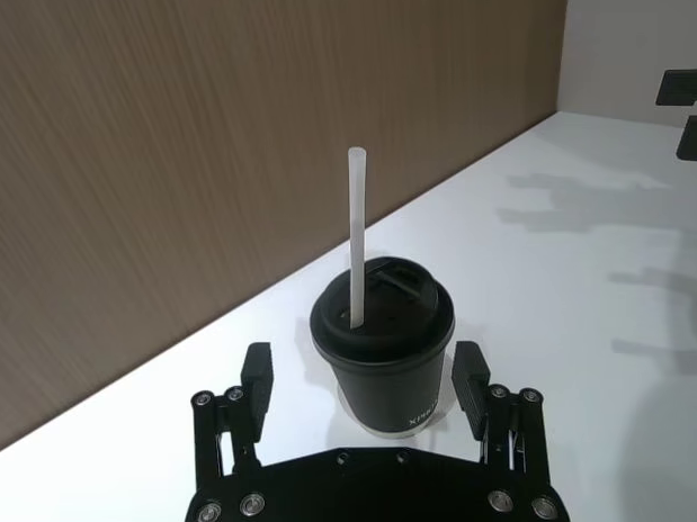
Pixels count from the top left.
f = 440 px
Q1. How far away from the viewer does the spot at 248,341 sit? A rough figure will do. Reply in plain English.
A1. The camera is separated from the spot at 248,341 by 41cm.

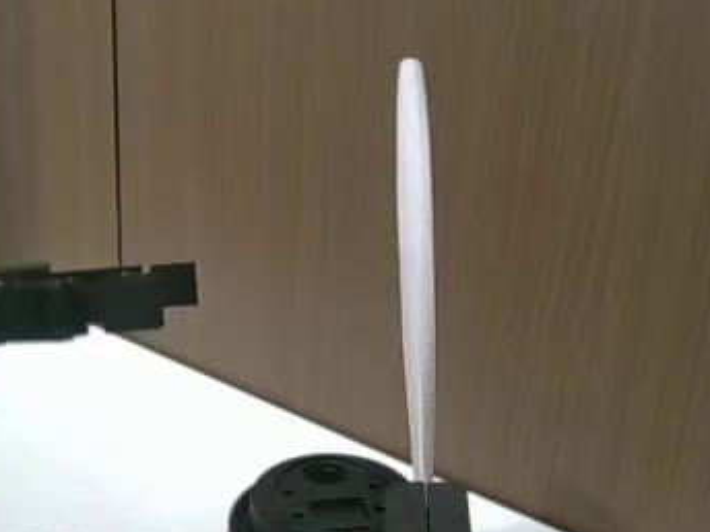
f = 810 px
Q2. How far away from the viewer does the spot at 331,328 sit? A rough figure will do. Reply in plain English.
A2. The camera is separated from the spot at 331,328 by 60cm.

